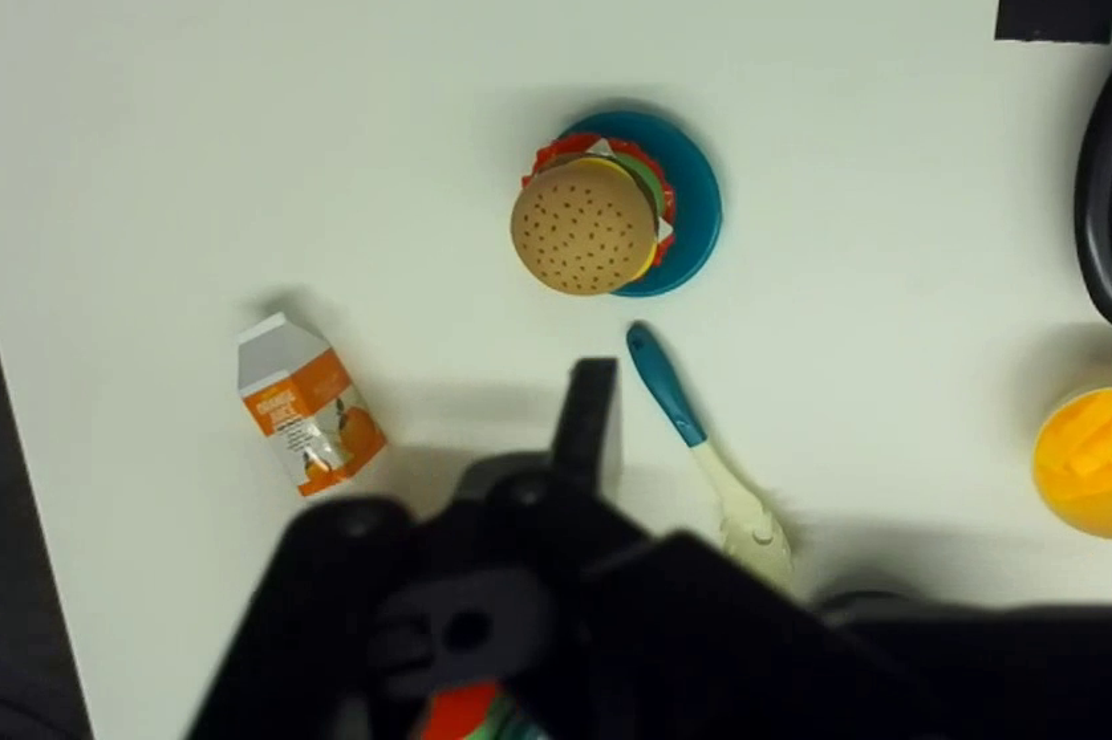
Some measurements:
### How far does the toy burger at (617, 204) lie from the point of view of this shot? Roughly is fine.
45 cm

### Judging by the image, how wide do you think the toy burger at (617, 204) is? Roughly is fine.
10 cm

